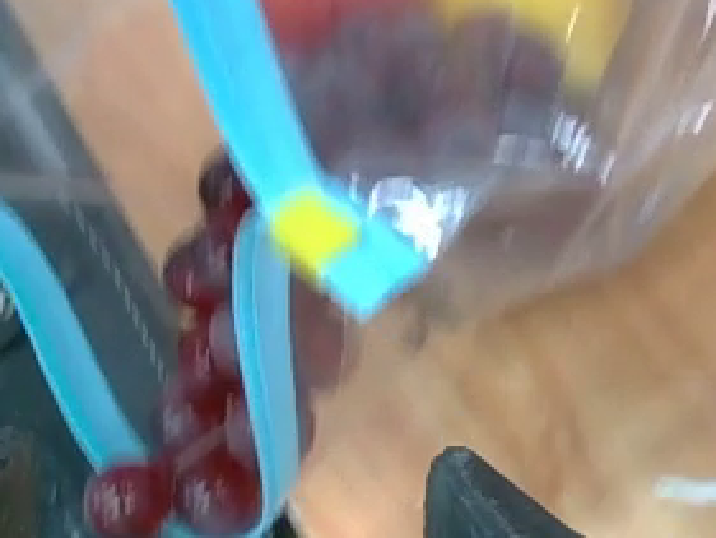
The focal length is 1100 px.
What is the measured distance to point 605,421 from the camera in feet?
1.04

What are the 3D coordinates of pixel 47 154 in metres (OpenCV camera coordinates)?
(-0.131, -0.048, 0.453)

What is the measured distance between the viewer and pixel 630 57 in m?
0.33

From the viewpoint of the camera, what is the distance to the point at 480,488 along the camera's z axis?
0.12 meters

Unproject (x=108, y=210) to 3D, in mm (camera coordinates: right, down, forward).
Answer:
(-99, -23, 428)

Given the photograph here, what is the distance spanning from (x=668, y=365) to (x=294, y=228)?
16.9cm

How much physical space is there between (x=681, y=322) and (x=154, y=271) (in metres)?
0.19

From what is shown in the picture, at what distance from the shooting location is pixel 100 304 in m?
0.41

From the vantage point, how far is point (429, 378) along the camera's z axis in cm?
34.4

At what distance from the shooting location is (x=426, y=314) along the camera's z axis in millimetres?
351

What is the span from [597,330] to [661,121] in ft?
0.21

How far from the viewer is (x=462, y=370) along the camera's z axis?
34.0 centimetres

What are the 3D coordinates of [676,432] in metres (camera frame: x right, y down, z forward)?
(0.087, 0.045, 0.307)

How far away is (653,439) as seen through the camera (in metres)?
0.31

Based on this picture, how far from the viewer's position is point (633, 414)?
1.027 feet
